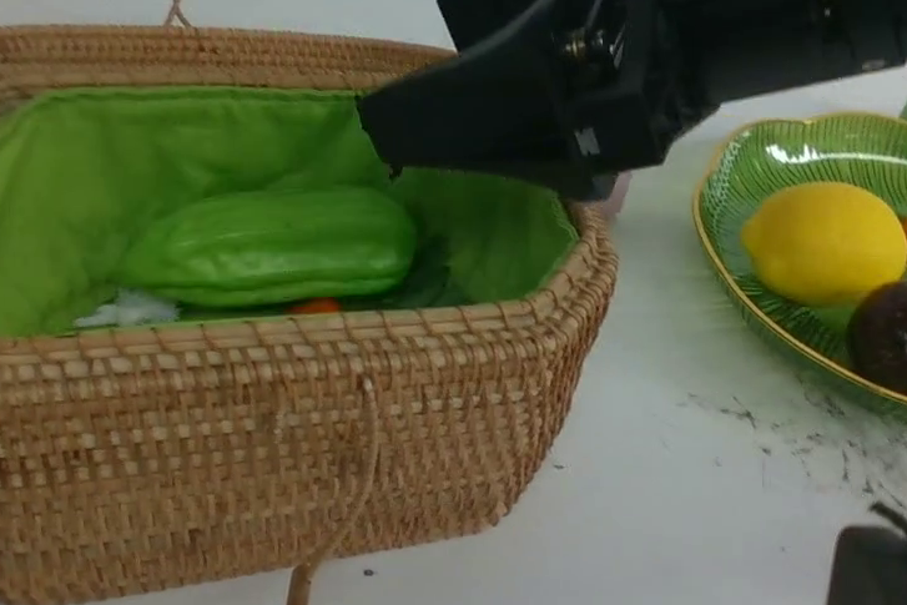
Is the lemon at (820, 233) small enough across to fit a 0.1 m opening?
yes
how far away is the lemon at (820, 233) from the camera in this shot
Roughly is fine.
56 cm
